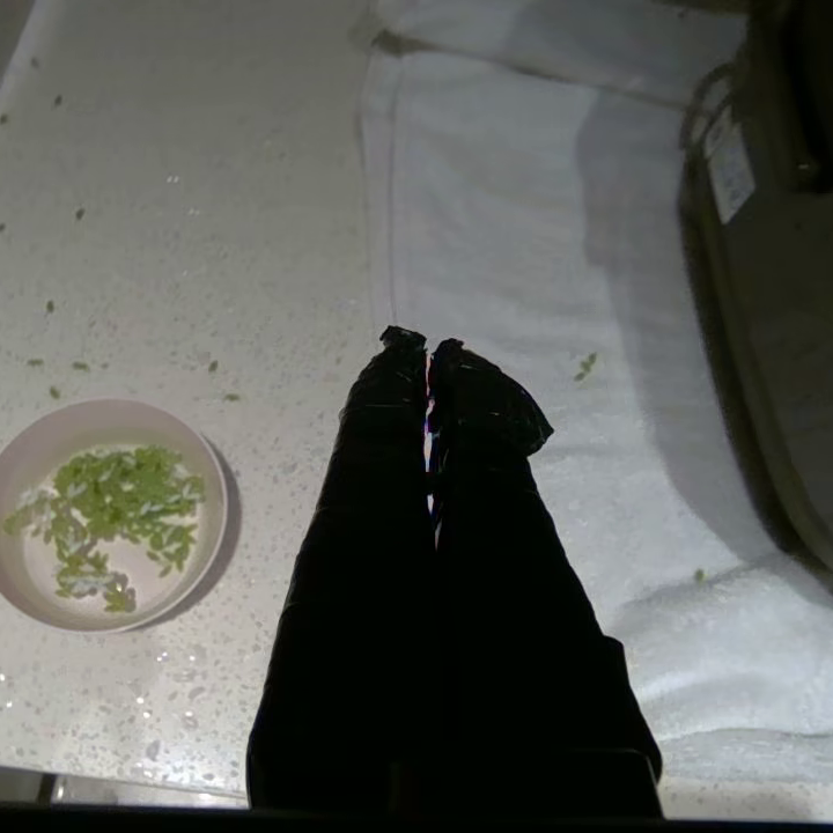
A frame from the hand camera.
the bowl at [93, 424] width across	12.0 cm.
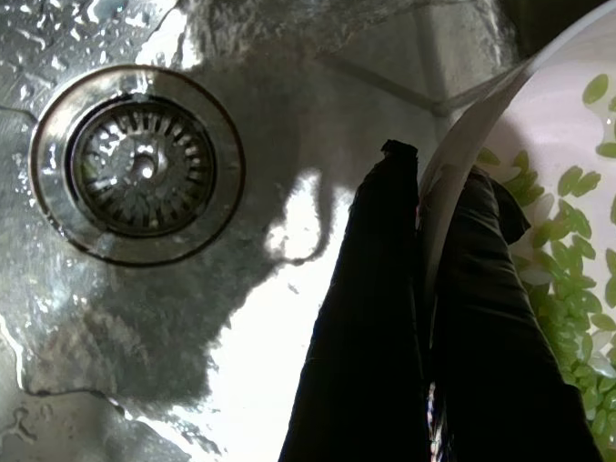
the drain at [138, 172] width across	11.9 cm.
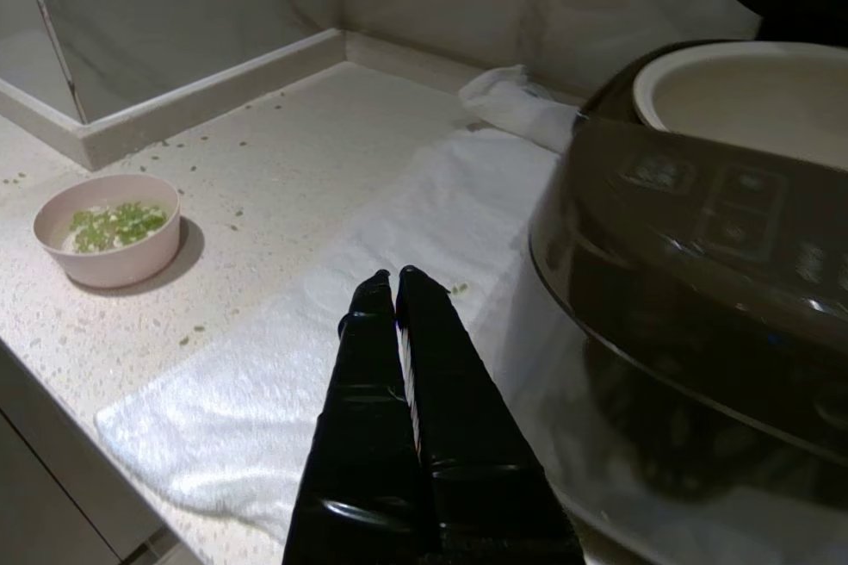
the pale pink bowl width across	12.1 cm.
